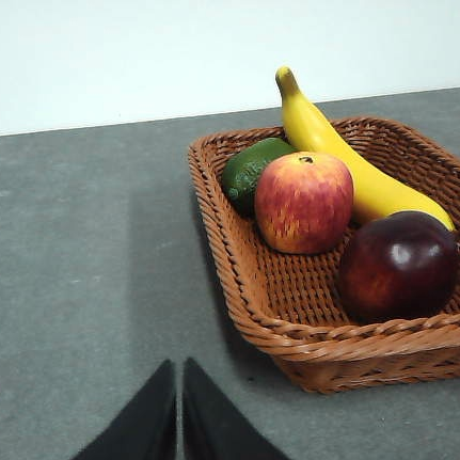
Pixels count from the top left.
Q: Along the horizontal axis of the image, is the yellow banana at (381, 196) left or right of the green fruit at (243, 168)?
A) left
B) right
A: B) right
Q: Seen from the wrist camera, is moving the brown wicker basket at (284, 306) toward the dark maroon plum at (398, 271) a move to the right or to the left?
A) right
B) left
A: A) right
Q: compared to the green fruit at (243, 168), is the dark maroon plum at (398, 271) closer to or farther from the camera?
A) closer
B) farther
A: A) closer
Q: in the frame, does the yellow banana at (381, 196) sit left or right of the red-orange apple at (305, 189)?
A) left
B) right
A: B) right
